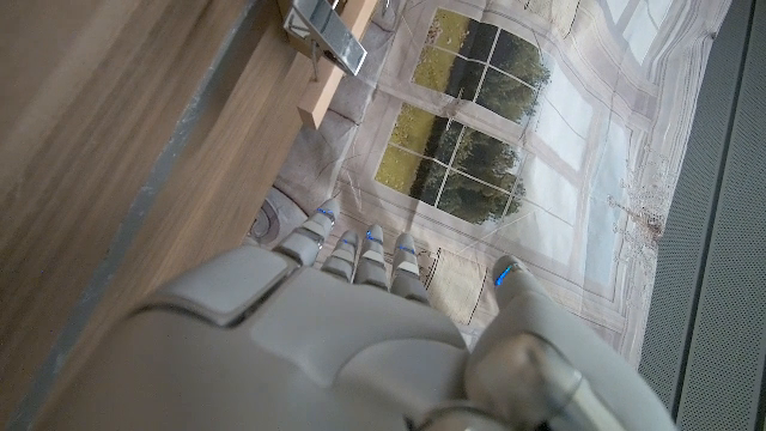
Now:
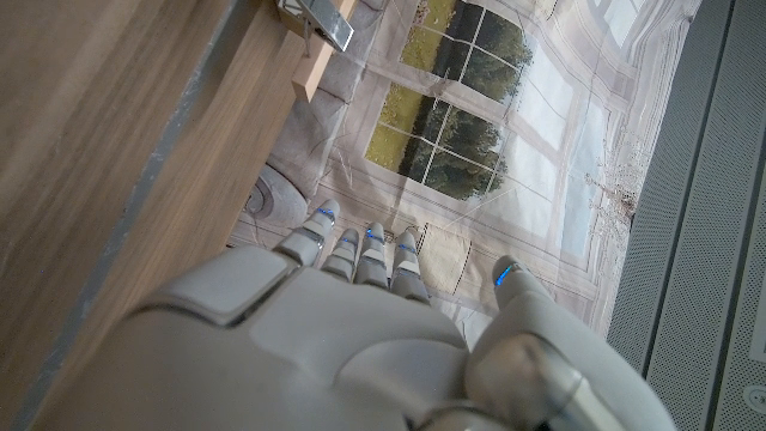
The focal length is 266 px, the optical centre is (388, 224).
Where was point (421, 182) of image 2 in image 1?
[434, 205]
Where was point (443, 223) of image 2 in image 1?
[457, 248]
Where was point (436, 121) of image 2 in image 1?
[449, 142]
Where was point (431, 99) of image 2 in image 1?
[444, 120]
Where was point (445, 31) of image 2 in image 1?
[459, 51]
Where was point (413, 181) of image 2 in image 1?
[425, 204]
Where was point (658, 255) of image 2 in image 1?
[684, 279]
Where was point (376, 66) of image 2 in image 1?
[387, 86]
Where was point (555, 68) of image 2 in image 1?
[574, 87]
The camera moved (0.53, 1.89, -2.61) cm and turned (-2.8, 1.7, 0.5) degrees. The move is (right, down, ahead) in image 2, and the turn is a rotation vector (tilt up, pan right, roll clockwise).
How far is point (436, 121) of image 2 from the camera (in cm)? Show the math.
Match in image 1: (449, 142)
Lens distortion: small
Without the rotation = (449, 142) rotated by (2.8, -1.7, -0.5) degrees = (441, 128)
Disparity in y = 128 - 121 = 7 px, too small to triangulate
Depth ≈ 52.1 cm
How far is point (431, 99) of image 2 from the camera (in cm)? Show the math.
Match in image 1: (444, 120)
Lens distortion: small, but non-square pixels can throw off triangulation
Depth ≈ 52.0 cm
